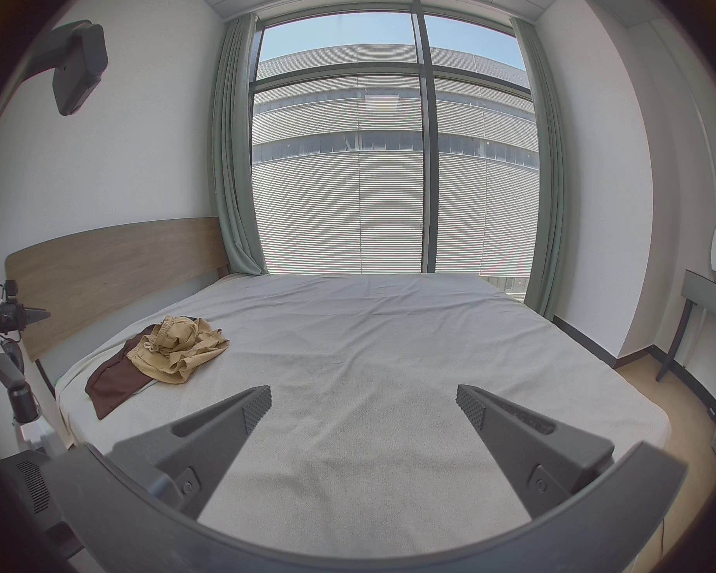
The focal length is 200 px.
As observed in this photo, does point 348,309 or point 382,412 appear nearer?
point 382,412

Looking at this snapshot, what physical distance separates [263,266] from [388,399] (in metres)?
1.430

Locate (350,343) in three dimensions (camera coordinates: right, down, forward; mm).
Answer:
(-24, 176, 615)

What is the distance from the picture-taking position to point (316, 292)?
3.528 ft

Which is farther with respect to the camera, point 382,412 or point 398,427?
point 382,412

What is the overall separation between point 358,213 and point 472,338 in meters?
1.174

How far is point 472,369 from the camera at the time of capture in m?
0.461

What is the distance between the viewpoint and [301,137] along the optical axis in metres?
1.280

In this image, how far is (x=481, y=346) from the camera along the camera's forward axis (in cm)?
55.4

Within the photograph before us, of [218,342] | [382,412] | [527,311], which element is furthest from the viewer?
[527,311]

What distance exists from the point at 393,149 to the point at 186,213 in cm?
157.0

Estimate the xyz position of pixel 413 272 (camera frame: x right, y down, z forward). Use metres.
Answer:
(0.439, -0.113, 1.565)

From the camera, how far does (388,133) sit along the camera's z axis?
1.272m

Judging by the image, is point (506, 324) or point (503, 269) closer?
point (506, 324)

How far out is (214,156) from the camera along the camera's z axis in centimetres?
116.0

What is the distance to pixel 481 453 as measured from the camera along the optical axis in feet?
0.810

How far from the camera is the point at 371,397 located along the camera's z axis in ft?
1.335

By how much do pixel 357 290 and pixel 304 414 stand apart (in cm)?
77.9

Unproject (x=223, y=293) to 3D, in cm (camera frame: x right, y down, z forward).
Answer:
(-80.4, 4.0, 107.6)

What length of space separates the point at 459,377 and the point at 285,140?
1.771m

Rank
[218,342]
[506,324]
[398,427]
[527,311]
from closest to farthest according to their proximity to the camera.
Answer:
[398,427] → [218,342] → [506,324] → [527,311]

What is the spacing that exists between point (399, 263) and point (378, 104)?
49.56 inches

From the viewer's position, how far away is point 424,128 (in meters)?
1.205
